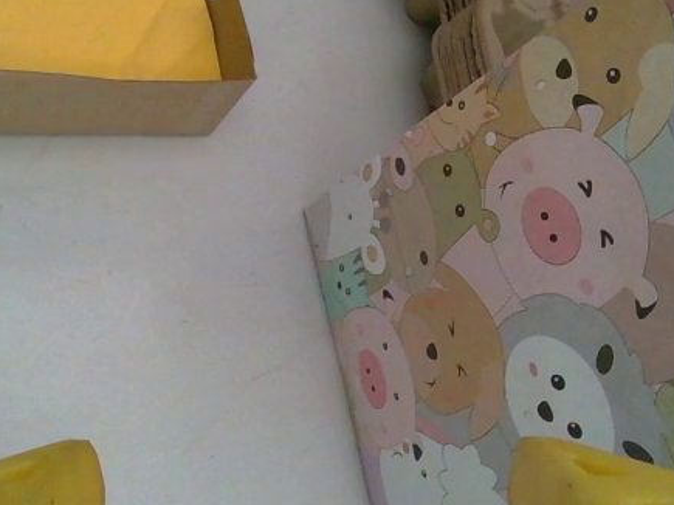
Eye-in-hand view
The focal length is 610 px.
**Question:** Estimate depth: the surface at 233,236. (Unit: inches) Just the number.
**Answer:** 12.6

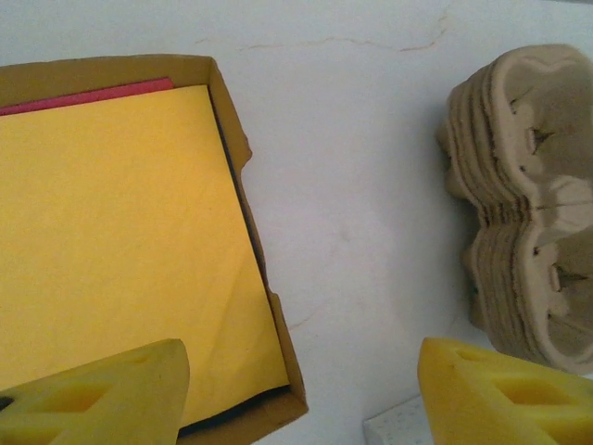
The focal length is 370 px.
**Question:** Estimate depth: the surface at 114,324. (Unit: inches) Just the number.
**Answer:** 8.2

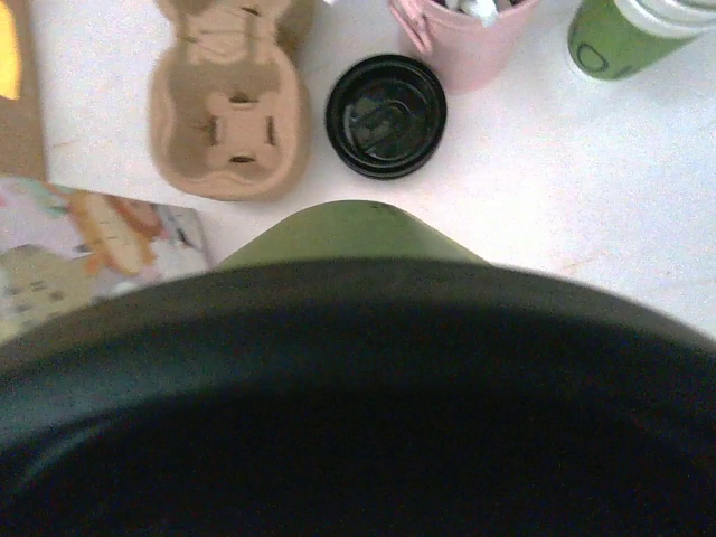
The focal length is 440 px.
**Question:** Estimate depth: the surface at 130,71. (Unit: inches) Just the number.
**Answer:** 15.0

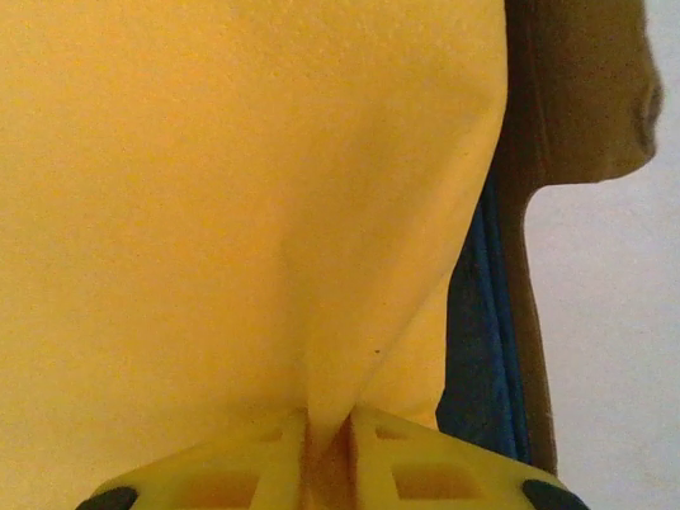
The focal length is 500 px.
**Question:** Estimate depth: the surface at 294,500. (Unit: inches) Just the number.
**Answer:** 2.5

